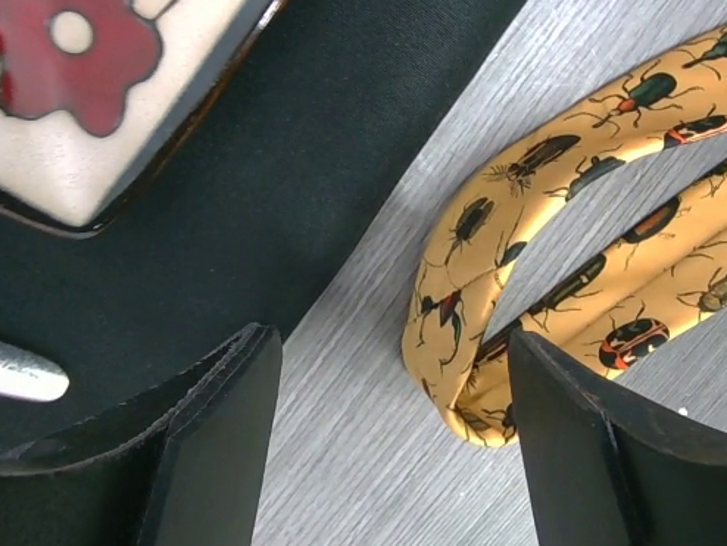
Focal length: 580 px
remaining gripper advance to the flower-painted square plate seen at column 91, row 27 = 31 mm.
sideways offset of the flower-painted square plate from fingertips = Left by 60 mm.
